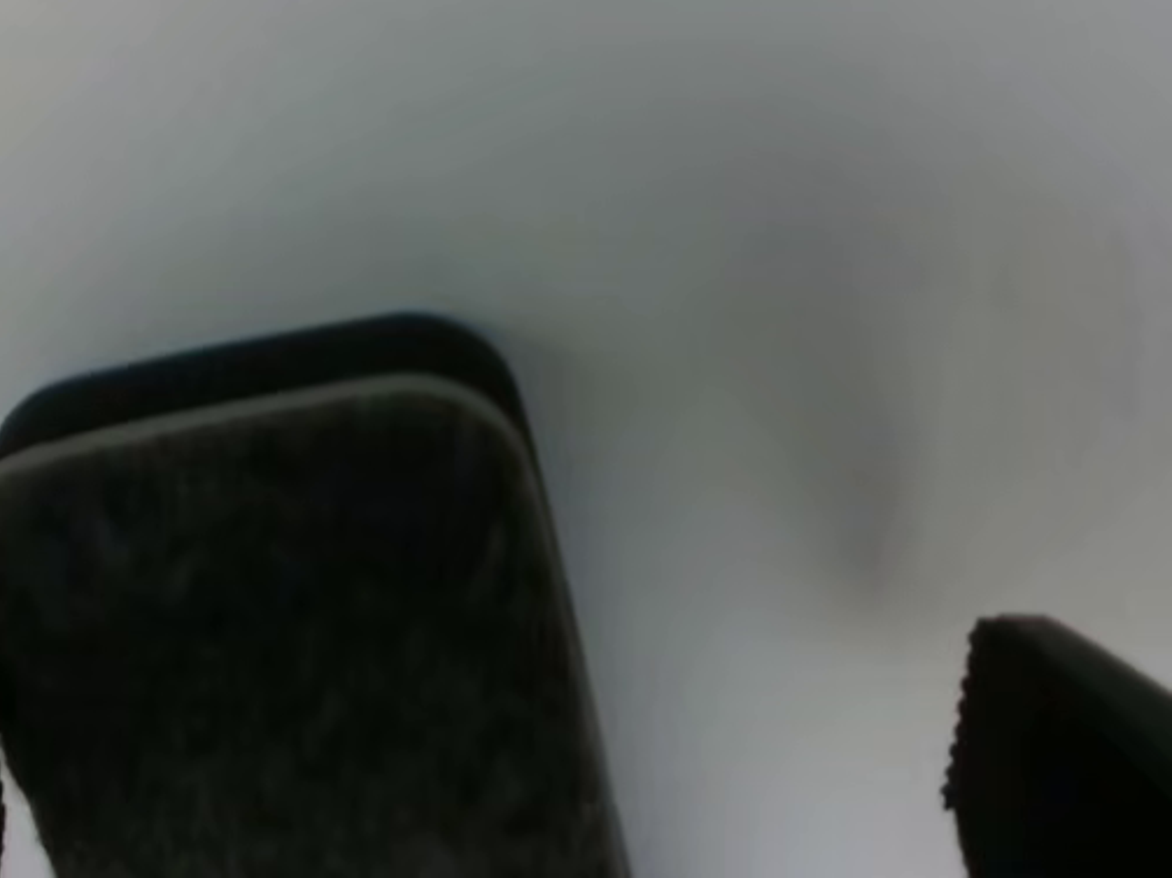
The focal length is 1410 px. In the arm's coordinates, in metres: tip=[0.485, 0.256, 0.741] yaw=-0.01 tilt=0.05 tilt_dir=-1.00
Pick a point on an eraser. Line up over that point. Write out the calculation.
Eraser: at (266, 625)
Going straight down, the gripper lands at: (478, 672)
Offset right in the picture ≈ -0.018 m
Offset up in the picture ≈ 0.005 m
Picture right, in the arm's axes = (cos(yaw), sin(yaw)) = (cos(-0.01), sin(-0.01)) = (1.000, -0.010)
Picture up, in the arm's axes = (-sin(yaw), cos(yaw)) = (0.010, 1.000)
Move = offset right · picture right + offset up · picture up = -0.018 · (1.000, -0.010) + 0.005 · (0.010, 1.000) = (-0.018, 0.005) m
New position = tip + move = (0.485, 0.256) + (-0.018, 0.005) = (0.467, 0.261) m
Length of the move = √((-0.018)² + 0.005²) = 0.019 m
Lined up before the move (within 0.02 m)? 0.019 < 0.02, so yes
